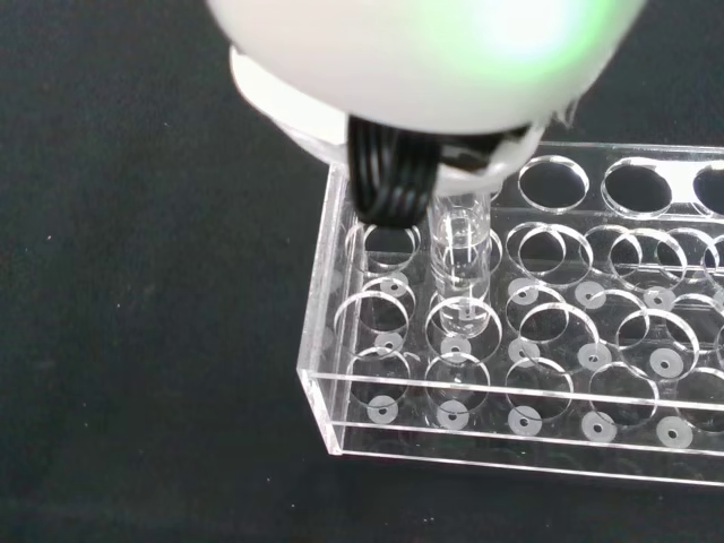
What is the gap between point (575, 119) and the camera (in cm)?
31.0

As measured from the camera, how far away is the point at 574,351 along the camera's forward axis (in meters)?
0.248

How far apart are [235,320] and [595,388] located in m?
0.134

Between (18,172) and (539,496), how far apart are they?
0.255m

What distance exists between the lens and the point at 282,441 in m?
0.241

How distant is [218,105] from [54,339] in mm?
129

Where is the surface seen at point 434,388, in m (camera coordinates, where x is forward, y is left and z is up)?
(0.246, -0.025, -0.041)

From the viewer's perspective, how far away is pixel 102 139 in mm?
317

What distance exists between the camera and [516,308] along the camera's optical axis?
0.843 feet

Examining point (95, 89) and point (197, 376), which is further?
point (95, 89)

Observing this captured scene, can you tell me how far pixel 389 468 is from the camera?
0.769 feet

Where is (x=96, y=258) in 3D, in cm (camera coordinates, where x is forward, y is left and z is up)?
(28.4, 11.0, 0.6)

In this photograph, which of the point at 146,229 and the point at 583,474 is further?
the point at 146,229

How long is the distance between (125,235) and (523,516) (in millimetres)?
189

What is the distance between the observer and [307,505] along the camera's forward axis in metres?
0.230

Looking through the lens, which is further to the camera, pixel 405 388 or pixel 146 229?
pixel 146 229

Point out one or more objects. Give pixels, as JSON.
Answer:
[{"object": "clear test tube", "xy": [459, 243]}]

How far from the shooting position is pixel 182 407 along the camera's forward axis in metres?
0.250
